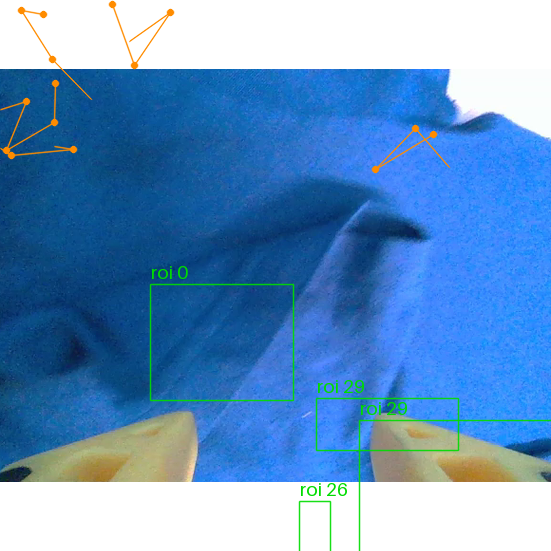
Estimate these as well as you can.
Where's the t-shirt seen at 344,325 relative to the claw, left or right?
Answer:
Right.
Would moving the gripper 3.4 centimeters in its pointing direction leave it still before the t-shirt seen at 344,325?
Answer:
Yes.
